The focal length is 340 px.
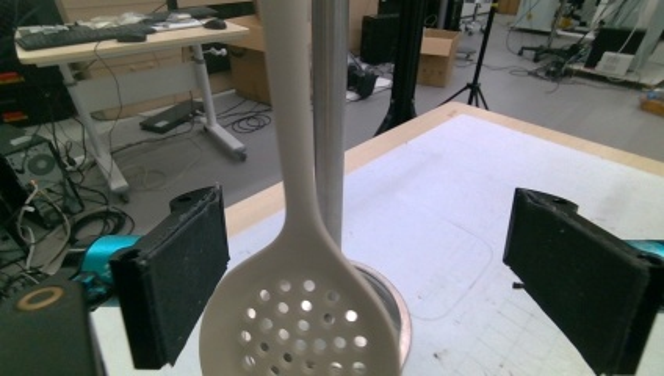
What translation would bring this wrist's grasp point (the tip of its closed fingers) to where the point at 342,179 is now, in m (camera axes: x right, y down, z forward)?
(-0.003, -0.013, 0.105)

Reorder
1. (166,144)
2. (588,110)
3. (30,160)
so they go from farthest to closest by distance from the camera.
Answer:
(588,110), (166,144), (30,160)

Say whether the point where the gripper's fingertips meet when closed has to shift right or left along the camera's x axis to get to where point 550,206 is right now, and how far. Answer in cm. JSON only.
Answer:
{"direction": "right", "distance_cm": 4.4}

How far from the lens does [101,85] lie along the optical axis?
62.53 inches

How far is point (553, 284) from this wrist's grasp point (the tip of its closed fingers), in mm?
57

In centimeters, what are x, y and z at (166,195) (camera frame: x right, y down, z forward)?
(-75.9, 3.2, 155.3)

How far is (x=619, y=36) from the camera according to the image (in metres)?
2.92

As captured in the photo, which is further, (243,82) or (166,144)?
(243,82)

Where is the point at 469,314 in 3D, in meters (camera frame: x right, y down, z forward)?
(0.128, 0.118, 0.317)

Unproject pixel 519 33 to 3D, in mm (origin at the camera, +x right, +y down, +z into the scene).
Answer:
(2449, -2026, 4425)

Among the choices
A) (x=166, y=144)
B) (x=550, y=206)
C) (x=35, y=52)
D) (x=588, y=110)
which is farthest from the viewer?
(x=588, y=110)

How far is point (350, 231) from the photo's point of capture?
16.22 inches

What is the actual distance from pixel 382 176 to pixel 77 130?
7.420 feet

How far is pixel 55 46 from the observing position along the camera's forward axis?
115.5cm

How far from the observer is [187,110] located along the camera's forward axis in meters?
2.23

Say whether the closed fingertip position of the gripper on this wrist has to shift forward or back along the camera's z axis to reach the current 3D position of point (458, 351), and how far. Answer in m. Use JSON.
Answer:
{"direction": "forward", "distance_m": 0.174}

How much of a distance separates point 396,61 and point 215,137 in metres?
1.09

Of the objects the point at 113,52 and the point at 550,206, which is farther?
the point at 113,52

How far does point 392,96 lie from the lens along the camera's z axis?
5.120 ft

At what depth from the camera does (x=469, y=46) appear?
3.76 metres

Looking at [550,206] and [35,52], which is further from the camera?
[35,52]

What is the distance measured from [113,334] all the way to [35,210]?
1.35 meters

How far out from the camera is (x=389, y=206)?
1.484 feet

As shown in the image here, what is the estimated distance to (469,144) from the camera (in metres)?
0.60

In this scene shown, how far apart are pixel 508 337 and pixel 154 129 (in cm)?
218.6

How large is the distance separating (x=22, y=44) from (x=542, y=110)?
290.1 centimetres

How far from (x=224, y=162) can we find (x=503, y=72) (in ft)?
9.20
